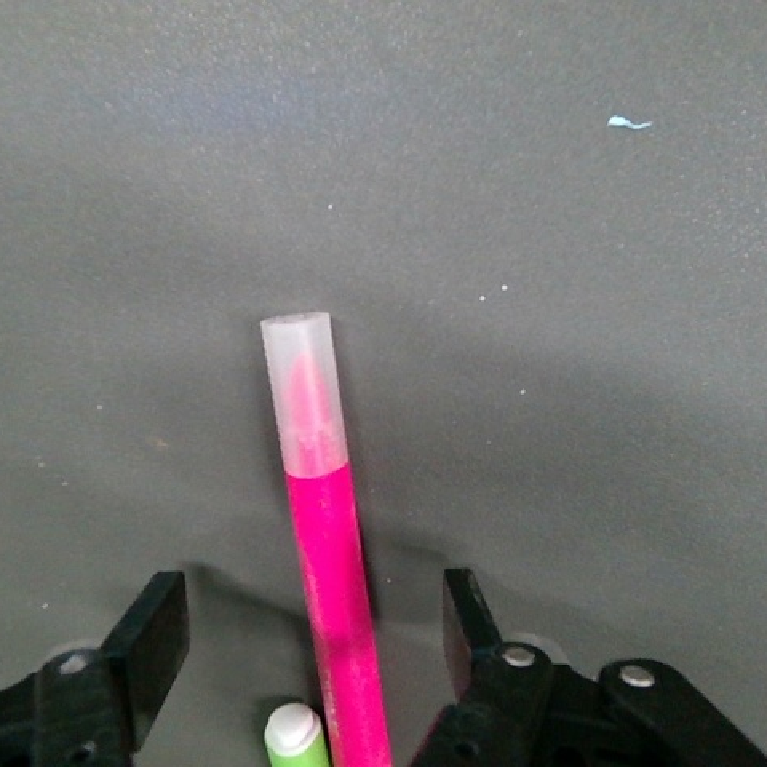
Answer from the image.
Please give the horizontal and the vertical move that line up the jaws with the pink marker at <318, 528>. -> 0.00m right, then 0.03m up
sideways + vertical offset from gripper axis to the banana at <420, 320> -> not visible
